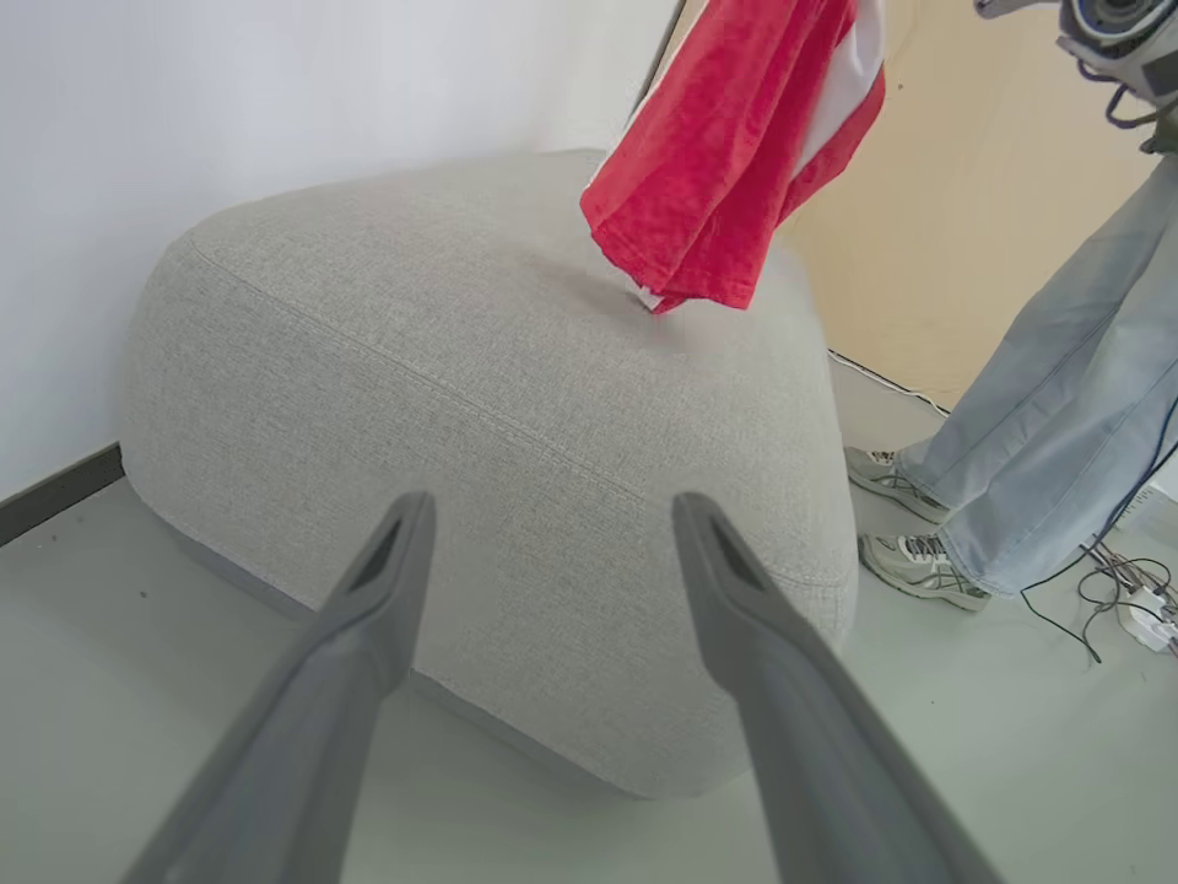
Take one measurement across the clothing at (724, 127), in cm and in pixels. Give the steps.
Real size ≈ 13.0 cm
Opposite edges: (656, 82), (817, 188)
Size in pixels = √((817 − 656)² + (188 − 82)²) = 193 px
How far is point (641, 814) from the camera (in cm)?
54.5
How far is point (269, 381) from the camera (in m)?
0.375
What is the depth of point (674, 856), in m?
0.526
